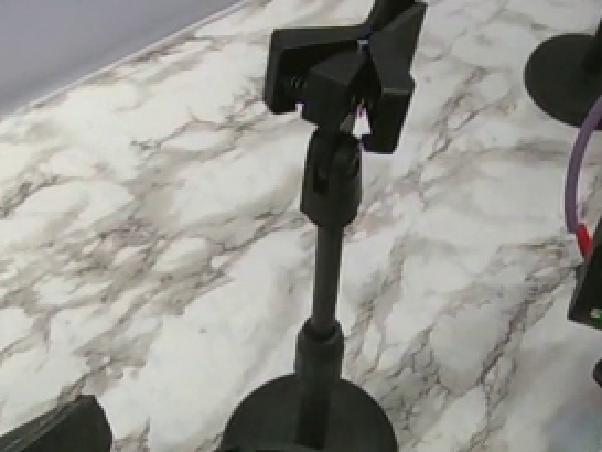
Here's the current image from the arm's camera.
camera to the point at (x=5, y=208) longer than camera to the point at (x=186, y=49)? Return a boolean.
false
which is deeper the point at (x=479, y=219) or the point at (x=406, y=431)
point at (x=479, y=219)
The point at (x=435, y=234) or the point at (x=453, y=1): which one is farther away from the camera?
point at (x=453, y=1)
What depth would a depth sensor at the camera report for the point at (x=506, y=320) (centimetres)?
60.2
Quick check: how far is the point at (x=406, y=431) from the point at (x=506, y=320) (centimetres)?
11.6
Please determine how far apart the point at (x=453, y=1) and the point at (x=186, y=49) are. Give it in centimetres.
25.5
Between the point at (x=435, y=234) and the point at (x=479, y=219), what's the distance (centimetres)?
3.9
